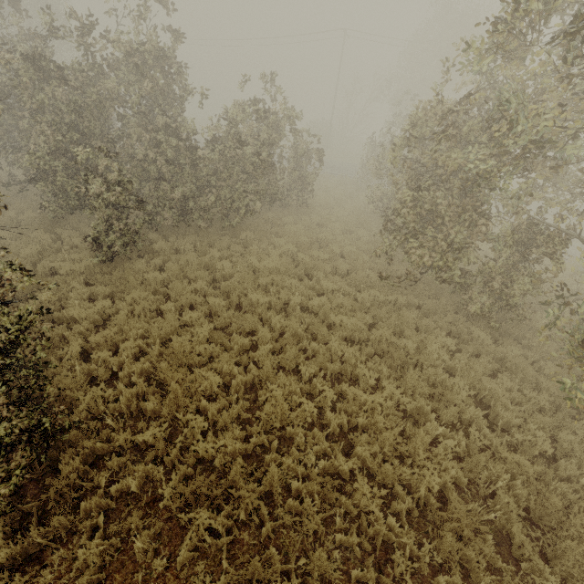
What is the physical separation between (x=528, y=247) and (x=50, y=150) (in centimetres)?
1414

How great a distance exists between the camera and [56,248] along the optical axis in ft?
32.4

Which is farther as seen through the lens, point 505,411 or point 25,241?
point 25,241

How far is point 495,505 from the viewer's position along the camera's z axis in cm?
459

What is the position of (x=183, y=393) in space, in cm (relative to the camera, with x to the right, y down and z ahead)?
(-207, 195, 560)

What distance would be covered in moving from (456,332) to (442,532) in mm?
5454

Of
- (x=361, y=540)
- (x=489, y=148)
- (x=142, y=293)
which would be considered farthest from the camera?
(x=142, y=293)

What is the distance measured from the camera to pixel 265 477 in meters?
4.28

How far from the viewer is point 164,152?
10633mm

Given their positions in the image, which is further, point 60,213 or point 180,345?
point 60,213

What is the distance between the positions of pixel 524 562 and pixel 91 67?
15836 mm

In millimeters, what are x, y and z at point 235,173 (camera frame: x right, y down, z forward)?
(-2171, -4572, 11297)

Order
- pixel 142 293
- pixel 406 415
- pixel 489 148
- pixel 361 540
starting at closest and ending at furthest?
pixel 361 540 < pixel 406 415 < pixel 489 148 < pixel 142 293

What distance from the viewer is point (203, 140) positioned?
112 ft

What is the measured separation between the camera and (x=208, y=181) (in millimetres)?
11664

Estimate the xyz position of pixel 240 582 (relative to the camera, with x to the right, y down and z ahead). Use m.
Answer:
(-0.65, 3.67, 3.69)

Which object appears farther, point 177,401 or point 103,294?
point 103,294

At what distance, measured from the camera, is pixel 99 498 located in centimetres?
414

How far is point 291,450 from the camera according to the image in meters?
4.99

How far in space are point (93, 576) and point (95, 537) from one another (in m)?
0.37

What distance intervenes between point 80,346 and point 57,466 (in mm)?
2694

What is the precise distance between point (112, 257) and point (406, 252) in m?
9.00

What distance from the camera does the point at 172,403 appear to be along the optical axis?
17.3 feet
